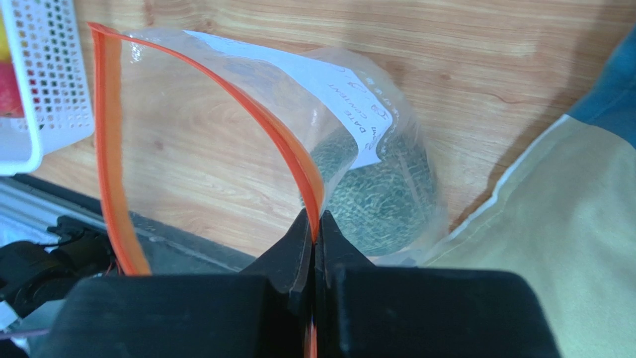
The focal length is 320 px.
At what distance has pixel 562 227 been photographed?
21.2 cm

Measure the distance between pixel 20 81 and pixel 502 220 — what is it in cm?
53.0

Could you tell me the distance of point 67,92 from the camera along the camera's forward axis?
433 millimetres

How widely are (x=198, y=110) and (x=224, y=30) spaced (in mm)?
103

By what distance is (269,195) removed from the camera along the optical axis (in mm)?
405

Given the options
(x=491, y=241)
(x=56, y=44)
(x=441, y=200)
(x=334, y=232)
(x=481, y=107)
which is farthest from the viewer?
(x=56, y=44)

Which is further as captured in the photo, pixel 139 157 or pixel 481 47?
pixel 139 157

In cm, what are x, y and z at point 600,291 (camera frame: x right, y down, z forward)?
(17.2, 6.8, 19.1)

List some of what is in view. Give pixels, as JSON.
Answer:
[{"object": "knobbly grey-green ball", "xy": [377, 198]}, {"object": "zip-top bag", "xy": [247, 90]}]

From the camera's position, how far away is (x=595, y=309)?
193mm

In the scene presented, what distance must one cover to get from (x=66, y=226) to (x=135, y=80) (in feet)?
0.950

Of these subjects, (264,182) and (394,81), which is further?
(264,182)

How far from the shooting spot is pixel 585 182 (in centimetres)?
20.7

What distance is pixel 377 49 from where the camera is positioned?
325 millimetres

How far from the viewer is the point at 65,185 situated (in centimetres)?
53.3

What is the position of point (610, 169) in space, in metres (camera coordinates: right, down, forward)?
(0.184, -0.005, 0.197)

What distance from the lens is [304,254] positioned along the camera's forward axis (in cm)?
9.1

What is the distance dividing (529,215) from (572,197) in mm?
37
